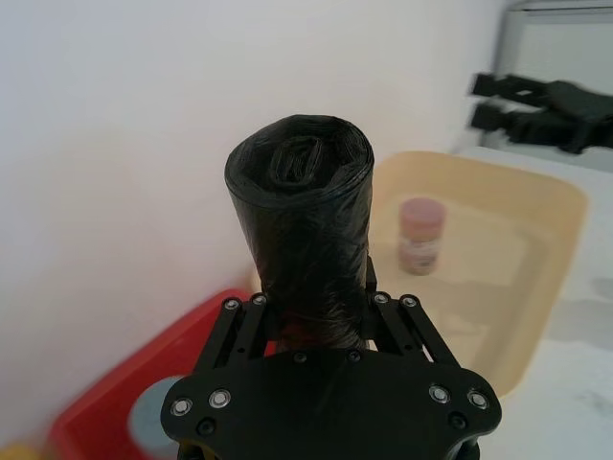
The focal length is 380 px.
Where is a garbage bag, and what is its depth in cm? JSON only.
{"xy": [307, 231], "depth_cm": 11.1}
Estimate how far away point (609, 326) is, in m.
0.379
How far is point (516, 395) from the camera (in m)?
0.333
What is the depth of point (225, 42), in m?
0.289
